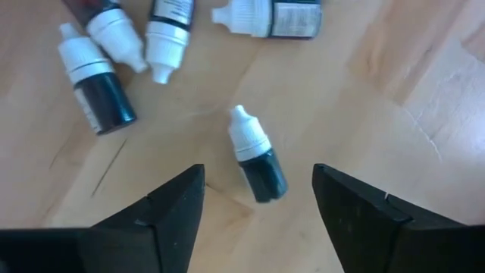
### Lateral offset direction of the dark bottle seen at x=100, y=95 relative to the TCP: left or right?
My answer: left.

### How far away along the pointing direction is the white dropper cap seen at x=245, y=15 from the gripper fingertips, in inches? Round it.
Roughly 1 inch.

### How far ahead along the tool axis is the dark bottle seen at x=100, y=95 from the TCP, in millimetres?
The dark bottle seen at x=100, y=95 is 8 millimetres ahead.

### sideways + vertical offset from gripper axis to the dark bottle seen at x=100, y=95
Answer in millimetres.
Move 71 millimetres left and 35 millimetres up.

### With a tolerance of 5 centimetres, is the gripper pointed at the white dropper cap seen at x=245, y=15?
no

